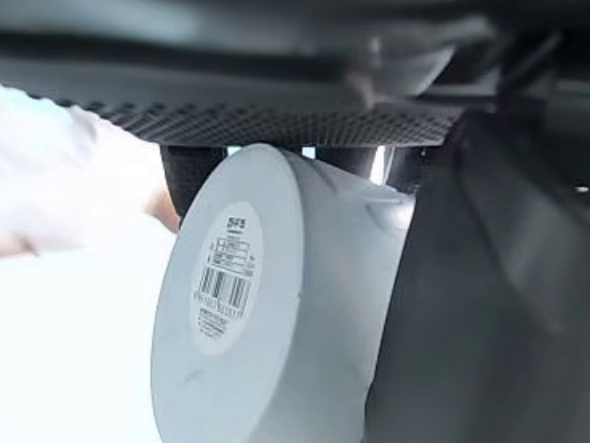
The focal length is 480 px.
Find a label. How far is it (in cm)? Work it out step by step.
Position in the image: (227, 274)
Edge pixels: (213, 353), (238, 202)
Size in pixels = √((238 − 213)² + (353 − 202)²) = 153 px
Actual size ≈ 2.9 cm
Depth = focal length × actual size ÷ size in pixels = 480 × 2.9 ÷ 153 = 9.1 cm
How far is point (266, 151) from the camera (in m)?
0.087
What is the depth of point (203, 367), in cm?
9.1
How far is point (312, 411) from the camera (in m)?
0.076
